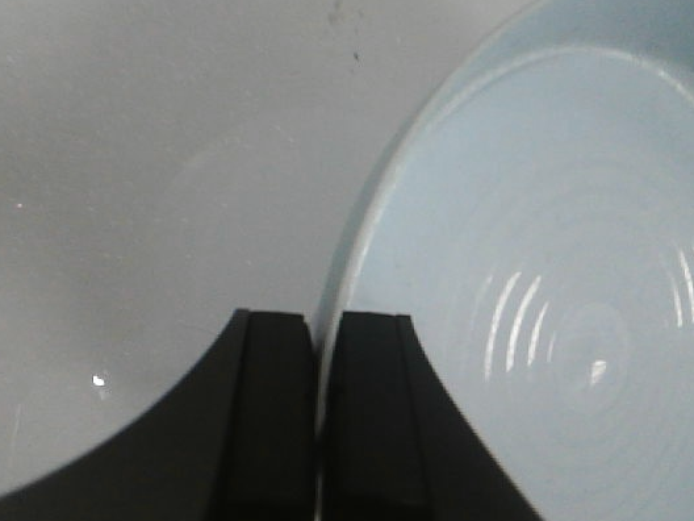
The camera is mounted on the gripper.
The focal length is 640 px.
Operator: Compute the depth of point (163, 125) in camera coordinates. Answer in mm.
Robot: 197mm
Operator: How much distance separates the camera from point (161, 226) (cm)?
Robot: 20cm
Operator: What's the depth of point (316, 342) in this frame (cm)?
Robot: 12cm
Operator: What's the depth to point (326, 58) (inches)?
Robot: 9in
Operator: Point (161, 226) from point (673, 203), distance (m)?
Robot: 0.15m
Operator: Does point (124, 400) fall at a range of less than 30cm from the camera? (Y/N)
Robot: Y
